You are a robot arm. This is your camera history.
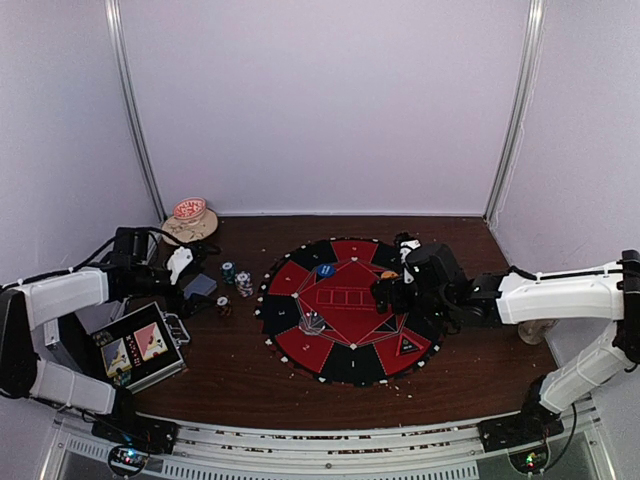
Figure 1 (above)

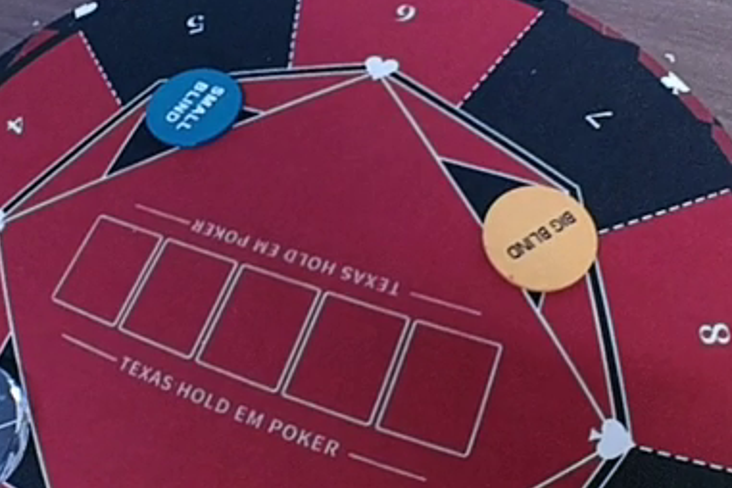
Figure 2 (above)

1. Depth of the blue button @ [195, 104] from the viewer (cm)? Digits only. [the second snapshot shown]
31.3
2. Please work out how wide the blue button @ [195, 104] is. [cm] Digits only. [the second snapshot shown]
4.9
